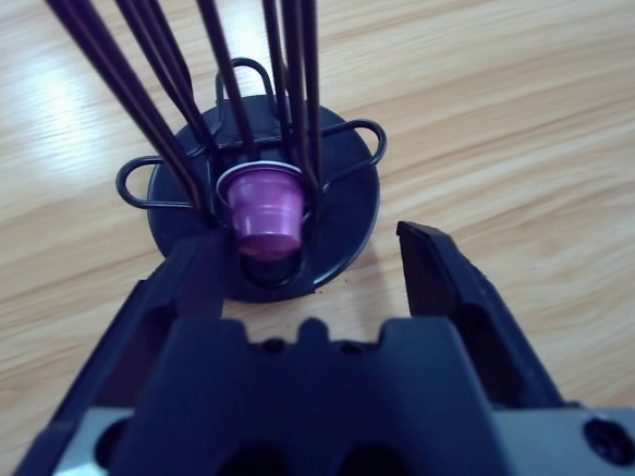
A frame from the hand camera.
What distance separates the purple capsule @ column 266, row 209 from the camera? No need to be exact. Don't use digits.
one hundred thirteen millimetres

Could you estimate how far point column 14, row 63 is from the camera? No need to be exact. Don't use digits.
one hundred ninety-five millimetres

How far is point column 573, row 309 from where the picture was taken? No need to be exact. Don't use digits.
one hundred forty-two millimetres

